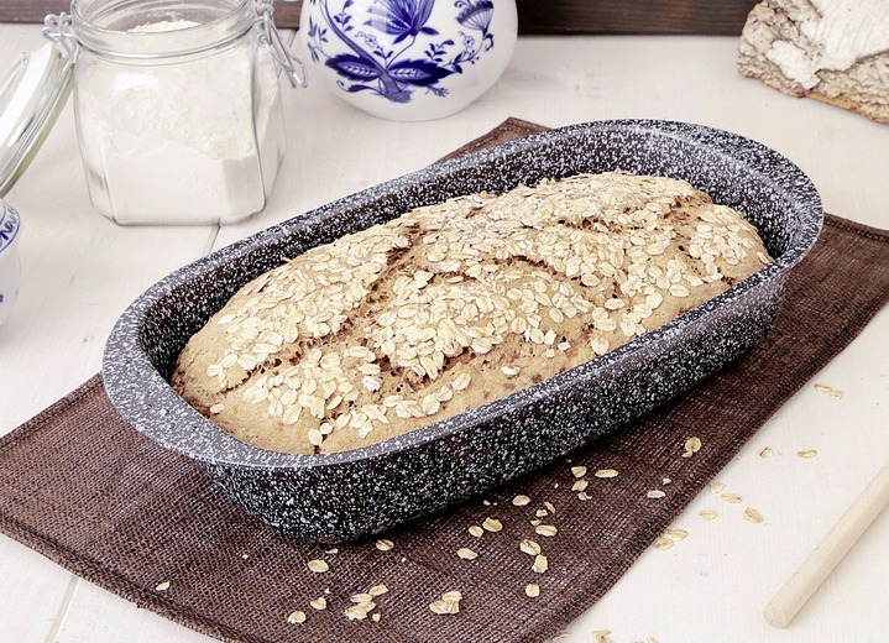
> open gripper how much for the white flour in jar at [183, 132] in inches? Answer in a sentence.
A gripper closing on the white flour in jar at [183, 132] needs an opening of about 4.0 inches.
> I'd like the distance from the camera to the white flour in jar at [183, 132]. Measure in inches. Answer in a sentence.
The white flour in jar at [183, 132] is at a depth of 34.9 inches.
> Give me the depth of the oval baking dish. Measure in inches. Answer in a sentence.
Relative to the camera, the oval baking dish sits at a depth of 27.3 inches.
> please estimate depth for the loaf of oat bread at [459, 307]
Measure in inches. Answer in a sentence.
The loaf of oat bread at [459, 307] has a depth from the camera of 29.1 inches.
